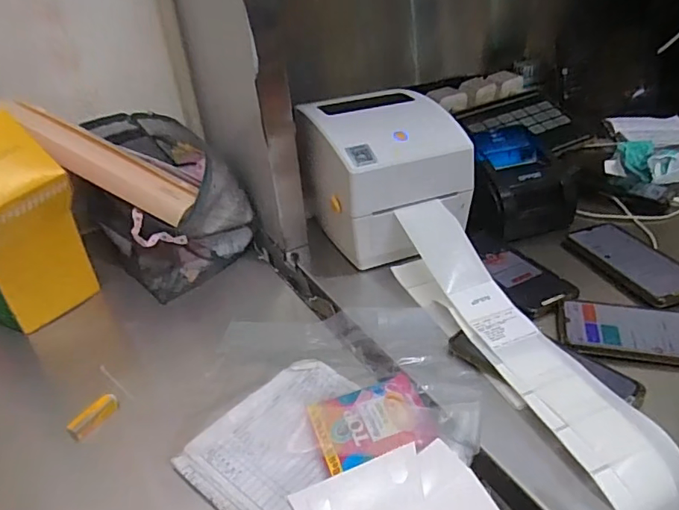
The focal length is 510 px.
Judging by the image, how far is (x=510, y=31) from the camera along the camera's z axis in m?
1.538

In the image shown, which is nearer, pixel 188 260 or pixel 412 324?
pixel 412 324

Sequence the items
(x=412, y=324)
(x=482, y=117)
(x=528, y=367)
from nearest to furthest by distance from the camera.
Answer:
(x=528, y=367)
(x=412, y=324)
(x=482, y=117)

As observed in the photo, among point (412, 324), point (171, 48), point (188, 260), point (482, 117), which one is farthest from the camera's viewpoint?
point (482, 117)

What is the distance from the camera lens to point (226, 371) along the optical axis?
21.88 inches

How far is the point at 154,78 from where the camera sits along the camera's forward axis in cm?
81.5

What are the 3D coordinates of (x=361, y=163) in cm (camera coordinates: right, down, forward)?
(2.6, -10.5, 59.5)

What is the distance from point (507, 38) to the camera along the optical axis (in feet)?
5.084

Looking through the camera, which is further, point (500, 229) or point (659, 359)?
point (500, 229)

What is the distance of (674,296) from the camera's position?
0.554 meters

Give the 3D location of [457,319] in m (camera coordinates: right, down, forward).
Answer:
(0.126, 0.068, 0.535)

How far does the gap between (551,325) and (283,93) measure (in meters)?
0.406

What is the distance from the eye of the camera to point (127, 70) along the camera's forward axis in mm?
798

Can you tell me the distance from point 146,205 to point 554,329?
19.33 inches

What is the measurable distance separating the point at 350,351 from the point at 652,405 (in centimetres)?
29.9

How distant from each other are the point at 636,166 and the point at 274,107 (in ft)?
2.020

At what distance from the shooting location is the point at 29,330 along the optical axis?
649 mm

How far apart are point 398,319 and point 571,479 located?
240 mm

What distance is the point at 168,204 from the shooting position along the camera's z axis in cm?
64.1

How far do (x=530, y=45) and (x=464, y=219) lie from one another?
1.049 meters

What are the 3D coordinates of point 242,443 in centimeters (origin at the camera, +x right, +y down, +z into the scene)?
(-8.8, 17.2, 46.7)

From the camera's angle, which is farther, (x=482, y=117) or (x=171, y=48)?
(x=482, y=117)

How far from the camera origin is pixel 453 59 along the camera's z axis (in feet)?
5.871
